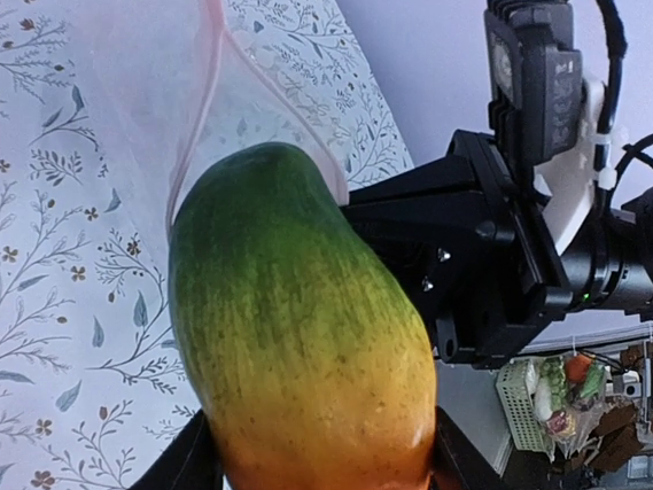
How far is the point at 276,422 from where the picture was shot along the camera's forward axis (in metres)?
0.072

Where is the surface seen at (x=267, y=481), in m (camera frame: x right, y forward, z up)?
(-0.012, 0.070, -0.049)

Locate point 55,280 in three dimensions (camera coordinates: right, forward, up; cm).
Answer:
(-22.2, 26.8, -3.1)

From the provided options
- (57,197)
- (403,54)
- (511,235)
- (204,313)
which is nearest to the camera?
(204,313)

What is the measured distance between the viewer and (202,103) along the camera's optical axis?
1.352ft

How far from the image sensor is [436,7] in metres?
0.652

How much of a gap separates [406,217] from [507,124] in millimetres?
51

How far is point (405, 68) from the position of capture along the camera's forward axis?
0.740 meters

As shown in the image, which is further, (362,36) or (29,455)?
(362,36)

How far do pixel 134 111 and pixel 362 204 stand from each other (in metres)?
0.309

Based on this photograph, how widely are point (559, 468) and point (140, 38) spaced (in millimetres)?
5367

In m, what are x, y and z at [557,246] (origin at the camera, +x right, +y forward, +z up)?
(0.090, 0.135, -0.001)

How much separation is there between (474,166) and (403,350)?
0.354ft

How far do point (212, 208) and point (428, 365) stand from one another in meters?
0.064

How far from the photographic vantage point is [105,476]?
0.835 feet

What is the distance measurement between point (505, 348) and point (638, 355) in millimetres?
818

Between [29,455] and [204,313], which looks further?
[29,455]

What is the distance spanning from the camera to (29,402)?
0.228m

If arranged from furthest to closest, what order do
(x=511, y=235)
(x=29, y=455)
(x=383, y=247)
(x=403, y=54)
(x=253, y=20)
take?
1. (x=403, y=54)
2. (x=253, y=20)
3. (x=29, y=455)
4. (x=383, y=247)
5. (x=511, y=235)

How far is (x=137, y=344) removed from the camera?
0.310 meters

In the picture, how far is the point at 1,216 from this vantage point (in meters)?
0.241

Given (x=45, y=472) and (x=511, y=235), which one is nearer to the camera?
(x=511, y=235)

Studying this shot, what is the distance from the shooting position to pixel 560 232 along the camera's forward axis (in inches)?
5.24
